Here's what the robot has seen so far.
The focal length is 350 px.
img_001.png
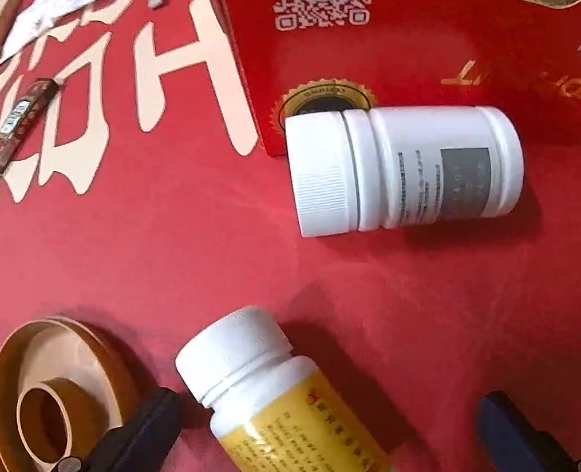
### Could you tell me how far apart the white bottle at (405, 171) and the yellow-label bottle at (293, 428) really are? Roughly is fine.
7 cm.

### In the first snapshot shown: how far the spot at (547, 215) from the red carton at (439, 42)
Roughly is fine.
8 cm.

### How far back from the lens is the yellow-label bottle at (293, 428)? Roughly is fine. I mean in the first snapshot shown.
7 cm.

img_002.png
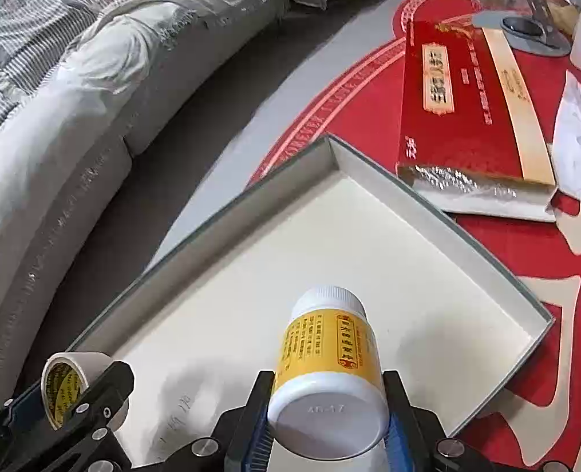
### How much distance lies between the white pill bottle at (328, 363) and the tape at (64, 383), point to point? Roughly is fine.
17 cm.

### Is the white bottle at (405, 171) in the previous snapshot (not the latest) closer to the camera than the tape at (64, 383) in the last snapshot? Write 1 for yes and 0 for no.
1

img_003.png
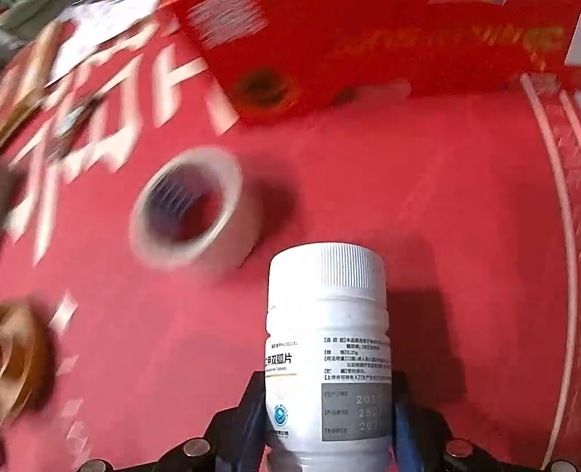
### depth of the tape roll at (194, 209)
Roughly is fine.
18 cm.

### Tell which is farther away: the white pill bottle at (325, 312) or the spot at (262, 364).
The spot at (262, 364).

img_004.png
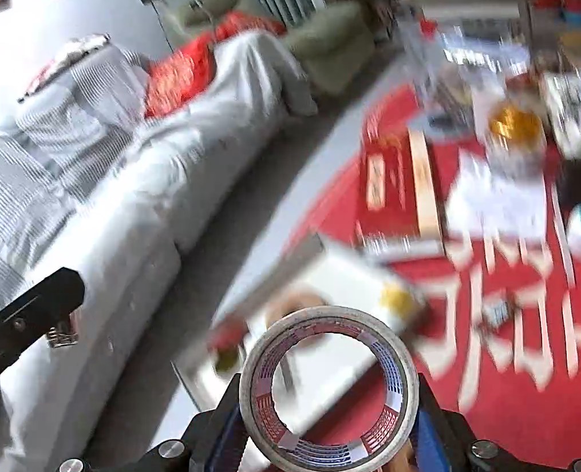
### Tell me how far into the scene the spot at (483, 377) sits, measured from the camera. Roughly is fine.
31 cm.

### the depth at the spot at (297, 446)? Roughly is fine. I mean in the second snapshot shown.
9 cm.

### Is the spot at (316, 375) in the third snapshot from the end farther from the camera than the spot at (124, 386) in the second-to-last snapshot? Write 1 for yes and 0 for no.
0

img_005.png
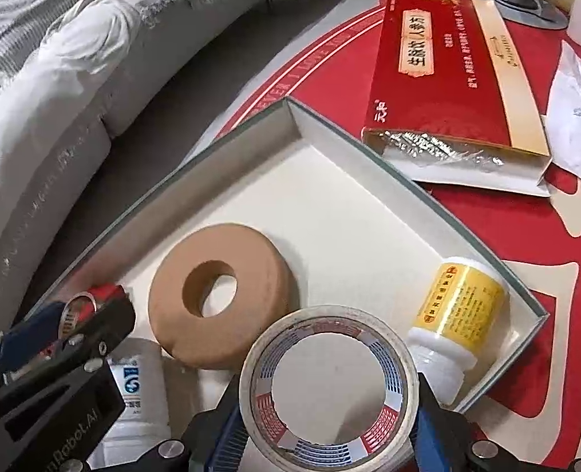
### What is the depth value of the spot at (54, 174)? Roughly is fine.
66 cm.

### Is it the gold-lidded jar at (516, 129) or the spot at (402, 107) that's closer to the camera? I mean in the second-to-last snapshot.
The gold-lidded jar at (516, 129).

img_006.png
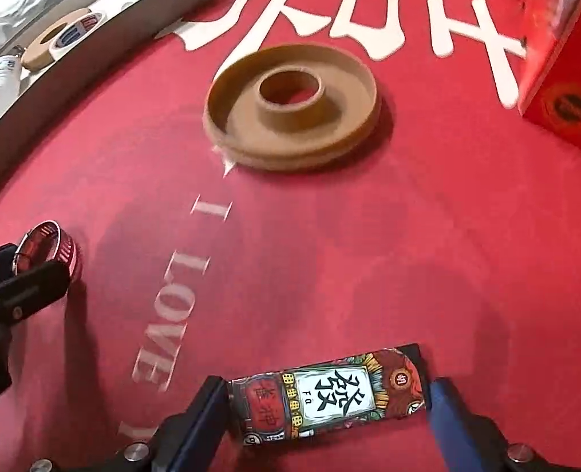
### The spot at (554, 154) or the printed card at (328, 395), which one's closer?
The printed card at (328, 395).

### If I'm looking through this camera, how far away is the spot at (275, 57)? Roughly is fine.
18 cm.

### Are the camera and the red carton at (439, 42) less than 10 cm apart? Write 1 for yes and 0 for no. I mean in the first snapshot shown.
1

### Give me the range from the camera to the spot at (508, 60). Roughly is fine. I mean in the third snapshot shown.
15 cm.

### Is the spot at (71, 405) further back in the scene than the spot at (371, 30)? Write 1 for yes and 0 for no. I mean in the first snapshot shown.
1

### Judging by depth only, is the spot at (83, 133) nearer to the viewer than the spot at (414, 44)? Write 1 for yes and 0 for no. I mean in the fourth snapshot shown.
0

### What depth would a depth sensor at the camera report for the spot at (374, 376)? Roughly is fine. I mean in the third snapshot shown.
9 cm.

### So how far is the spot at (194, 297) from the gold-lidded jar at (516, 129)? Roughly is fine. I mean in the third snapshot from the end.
112 cm.

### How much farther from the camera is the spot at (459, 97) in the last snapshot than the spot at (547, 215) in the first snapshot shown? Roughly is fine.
6 cm.

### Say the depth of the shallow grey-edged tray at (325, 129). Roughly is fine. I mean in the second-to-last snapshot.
21 cm.

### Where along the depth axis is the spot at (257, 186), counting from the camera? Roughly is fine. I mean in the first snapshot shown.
13 cm.

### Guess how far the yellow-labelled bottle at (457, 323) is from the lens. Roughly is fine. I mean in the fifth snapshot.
13 cm.

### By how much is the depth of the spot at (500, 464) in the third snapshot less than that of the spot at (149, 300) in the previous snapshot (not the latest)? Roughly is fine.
14 cm.

